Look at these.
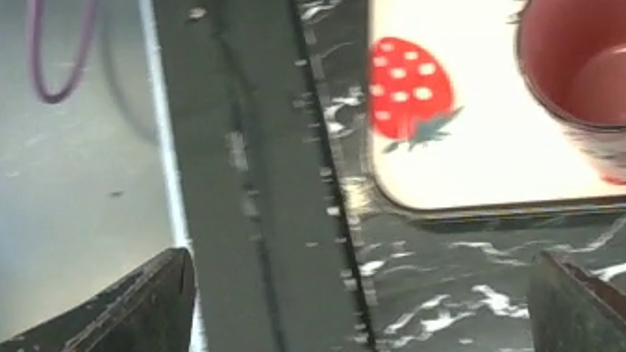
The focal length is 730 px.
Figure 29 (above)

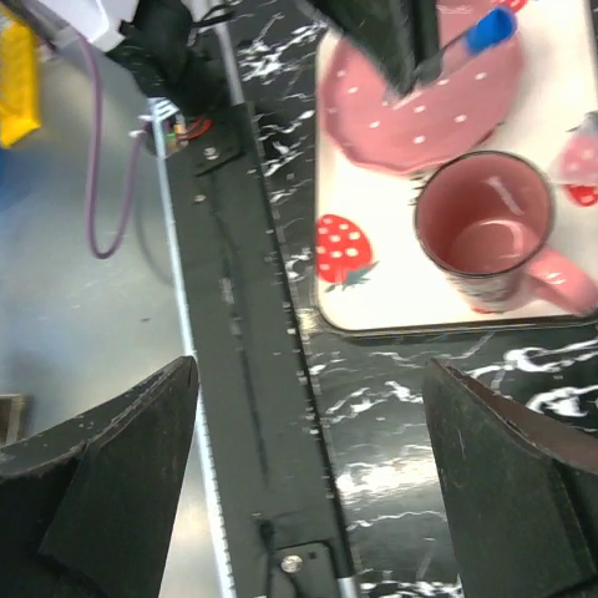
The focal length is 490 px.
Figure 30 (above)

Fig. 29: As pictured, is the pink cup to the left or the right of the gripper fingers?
Right
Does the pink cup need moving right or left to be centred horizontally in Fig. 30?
Left
